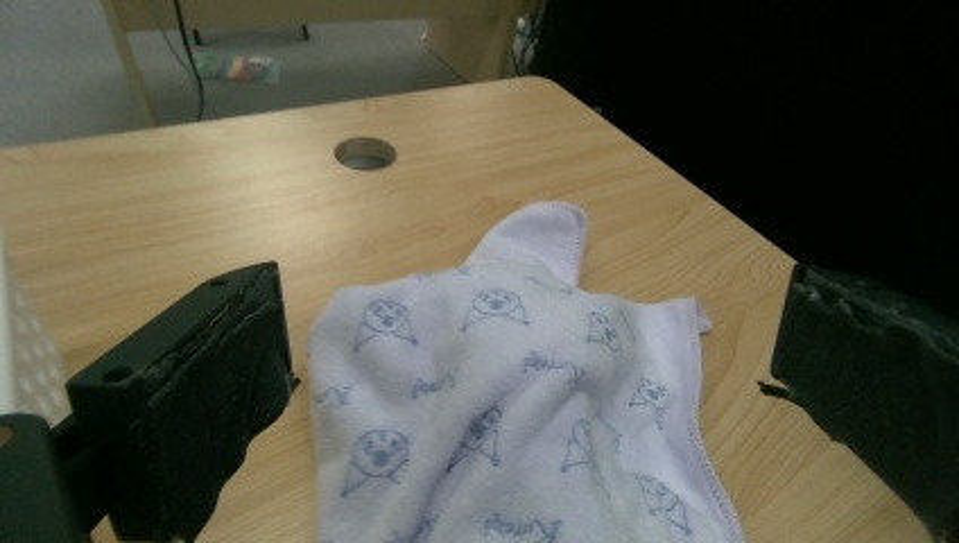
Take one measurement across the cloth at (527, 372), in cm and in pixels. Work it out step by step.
Real size ≈ 19.8 cm
Endpoints: (310, 372), (700, 372)
Size in pixels = 700 − 310 = 390 px
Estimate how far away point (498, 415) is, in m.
0.185
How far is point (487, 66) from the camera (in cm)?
187.3
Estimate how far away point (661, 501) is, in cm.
20.1
